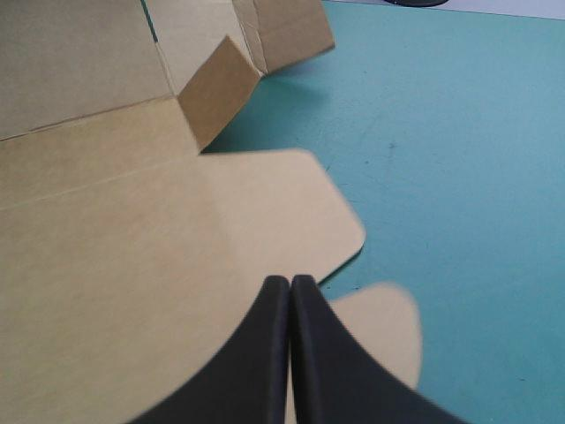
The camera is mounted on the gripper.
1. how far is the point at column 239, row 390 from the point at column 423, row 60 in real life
545mm.
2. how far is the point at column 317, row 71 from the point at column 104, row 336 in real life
370mm.
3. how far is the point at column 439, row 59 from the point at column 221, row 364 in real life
548mm.
